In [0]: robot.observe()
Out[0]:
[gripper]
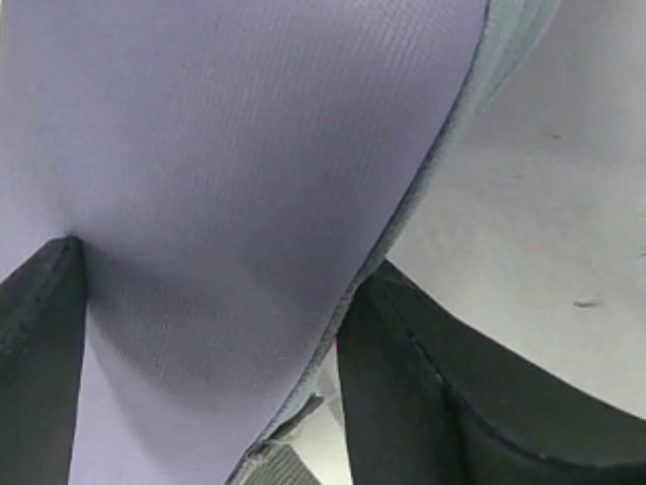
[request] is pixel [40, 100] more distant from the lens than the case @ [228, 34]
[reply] Yes.
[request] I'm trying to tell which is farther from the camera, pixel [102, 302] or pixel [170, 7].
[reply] pixel [102, 302]
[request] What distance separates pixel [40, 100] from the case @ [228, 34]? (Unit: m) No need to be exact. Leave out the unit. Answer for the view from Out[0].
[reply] 0.04
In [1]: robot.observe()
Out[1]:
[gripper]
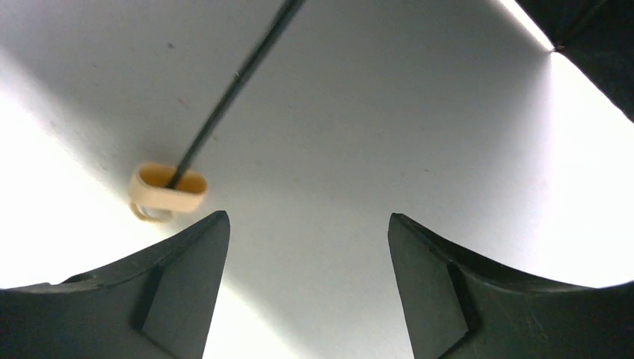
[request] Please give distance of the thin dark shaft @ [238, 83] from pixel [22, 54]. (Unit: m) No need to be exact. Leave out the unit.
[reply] 0.17
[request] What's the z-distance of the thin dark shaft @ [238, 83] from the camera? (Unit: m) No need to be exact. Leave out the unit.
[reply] 0.30
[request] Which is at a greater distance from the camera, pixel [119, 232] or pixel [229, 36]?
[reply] pixel [229, 36]
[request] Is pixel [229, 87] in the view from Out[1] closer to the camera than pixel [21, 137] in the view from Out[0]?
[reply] No.
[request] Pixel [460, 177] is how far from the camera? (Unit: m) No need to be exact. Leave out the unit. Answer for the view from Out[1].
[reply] 0.37
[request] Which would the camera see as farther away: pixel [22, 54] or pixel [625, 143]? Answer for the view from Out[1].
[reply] pixel [625, 143]
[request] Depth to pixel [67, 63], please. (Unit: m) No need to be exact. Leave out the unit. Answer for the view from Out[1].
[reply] 0.26
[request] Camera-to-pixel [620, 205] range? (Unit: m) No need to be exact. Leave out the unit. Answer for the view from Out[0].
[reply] 0.15
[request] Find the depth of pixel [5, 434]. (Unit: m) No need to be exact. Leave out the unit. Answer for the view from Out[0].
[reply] 0.09
